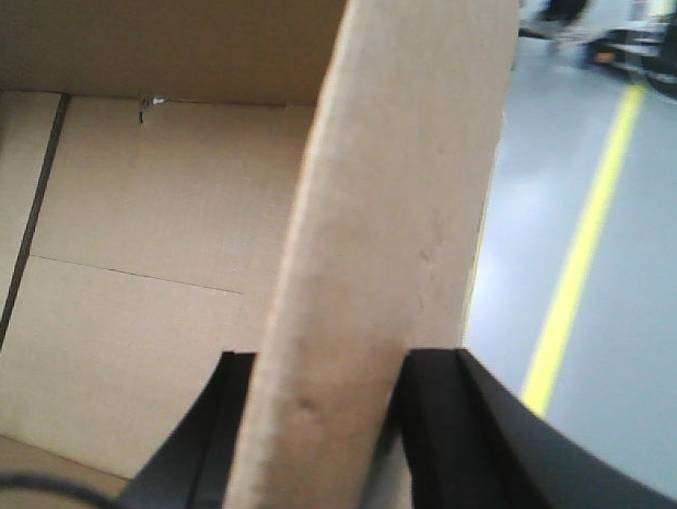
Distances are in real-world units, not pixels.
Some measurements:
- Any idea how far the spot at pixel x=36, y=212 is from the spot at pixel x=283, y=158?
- about 20.9 cm
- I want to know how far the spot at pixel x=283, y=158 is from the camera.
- about 35.4 cm
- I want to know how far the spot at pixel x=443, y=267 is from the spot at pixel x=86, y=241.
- about 32.5 cm
